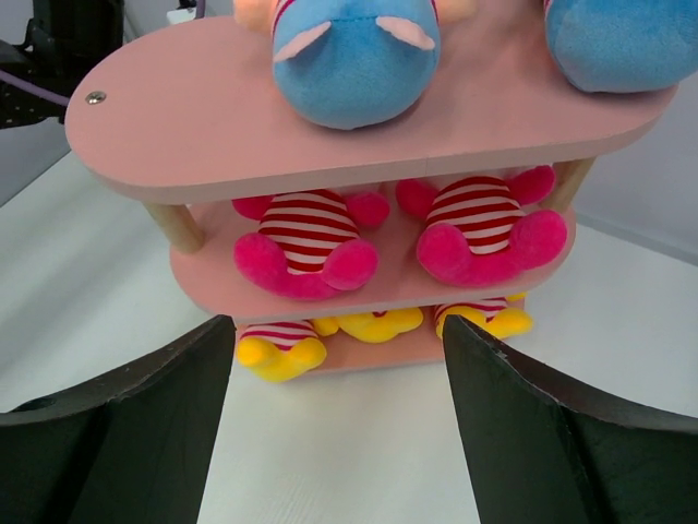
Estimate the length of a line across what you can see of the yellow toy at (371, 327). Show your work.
Physical size ≈ 11.9 cm
Opposite edges: (319, 333), (421, 322)
Size in the image = √((421 - 319)² + (333 - 322)²) = 103 px
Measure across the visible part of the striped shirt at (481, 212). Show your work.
Physical size ≈ 6.3 cm
Opposite edges: (443, 189), (509, 230)
Size in the image = √((509 - 443)² + (230 - 189)²) = 78 px
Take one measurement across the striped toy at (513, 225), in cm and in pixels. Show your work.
Physical size ≈ 10.3 cm
Opposite edges: (421, 235), (563, 221)
Size in the image = √((563 - 421)² + (235 - 221)²) = 143 px
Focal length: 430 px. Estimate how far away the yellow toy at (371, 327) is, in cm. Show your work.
Depth = focal length × physical size / size in the image = 430 × 11.9 / 103 = 49.7 cm
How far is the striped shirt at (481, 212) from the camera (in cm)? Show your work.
Depth = focal length × physical size / size in the image = 430 × 6.3 / 78 = 34.7 cm
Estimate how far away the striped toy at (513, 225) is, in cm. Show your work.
Depth = focal length × physical size / size in the image = 430 × 10.3 / 143 = 31.0 cm
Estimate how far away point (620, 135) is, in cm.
23.8
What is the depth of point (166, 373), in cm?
9.2
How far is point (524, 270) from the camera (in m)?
0.34
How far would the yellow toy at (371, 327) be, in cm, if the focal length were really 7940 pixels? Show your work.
Depth = focal length × physical size / size in the image = 7940 × 11.9 / 103 = 917.3 cm
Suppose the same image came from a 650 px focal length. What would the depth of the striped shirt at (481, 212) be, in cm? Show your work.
Depth = focal length × physical size / size in the image = 650 × 6.3 / 78 = 52.5 cm
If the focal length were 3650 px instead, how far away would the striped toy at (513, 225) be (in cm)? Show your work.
Depth = focal length × physical size / size in the image = 3650 × 10.3 / 143 = 262.9 cm
